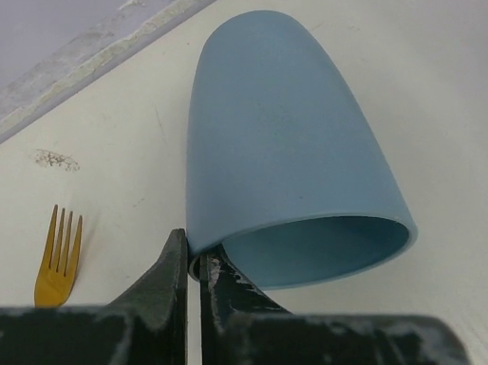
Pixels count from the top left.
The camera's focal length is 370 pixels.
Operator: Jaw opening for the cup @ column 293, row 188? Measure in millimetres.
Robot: 70
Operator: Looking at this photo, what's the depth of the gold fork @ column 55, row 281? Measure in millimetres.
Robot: 203
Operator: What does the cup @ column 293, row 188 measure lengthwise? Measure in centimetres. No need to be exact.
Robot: 11
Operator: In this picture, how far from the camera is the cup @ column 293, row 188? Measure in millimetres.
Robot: 106
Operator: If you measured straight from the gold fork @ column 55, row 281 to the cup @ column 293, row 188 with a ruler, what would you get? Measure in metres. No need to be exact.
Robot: 0.15
